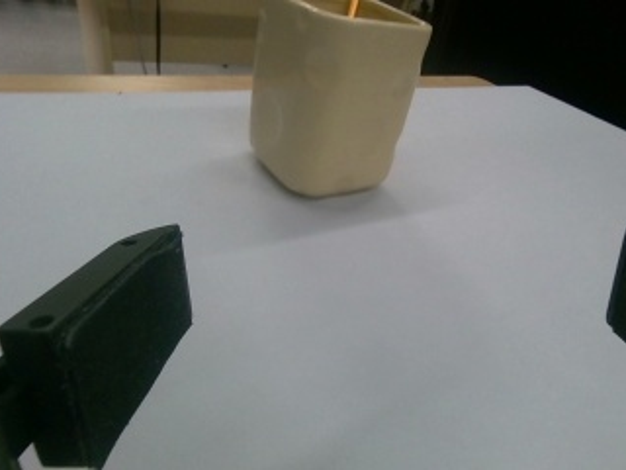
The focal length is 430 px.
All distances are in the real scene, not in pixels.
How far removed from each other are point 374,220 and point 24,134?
232 millimetres

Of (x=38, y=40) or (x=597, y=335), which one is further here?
(x=38, y=40)

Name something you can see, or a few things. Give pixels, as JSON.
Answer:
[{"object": "pencil", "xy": [355, 6]}]

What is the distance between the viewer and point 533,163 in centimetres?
39.8

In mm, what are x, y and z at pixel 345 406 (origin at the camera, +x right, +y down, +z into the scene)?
(13, 67, 164)

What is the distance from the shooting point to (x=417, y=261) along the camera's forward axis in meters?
0.244

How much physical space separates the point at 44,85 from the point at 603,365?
47.3cm

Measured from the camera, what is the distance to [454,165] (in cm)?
36.1

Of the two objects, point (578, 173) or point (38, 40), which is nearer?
point (578, 173)

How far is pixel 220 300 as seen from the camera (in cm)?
19.9

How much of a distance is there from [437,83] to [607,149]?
268 millimetres

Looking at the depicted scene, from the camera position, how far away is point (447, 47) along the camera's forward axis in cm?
145.5

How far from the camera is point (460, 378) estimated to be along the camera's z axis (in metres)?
0.182

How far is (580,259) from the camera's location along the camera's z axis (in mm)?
273

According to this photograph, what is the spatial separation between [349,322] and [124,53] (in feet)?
5.066

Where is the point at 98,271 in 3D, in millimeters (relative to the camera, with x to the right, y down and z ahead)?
(-36, 6, 75)

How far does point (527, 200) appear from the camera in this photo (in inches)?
13.06

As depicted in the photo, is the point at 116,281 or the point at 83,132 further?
the point at 83,132
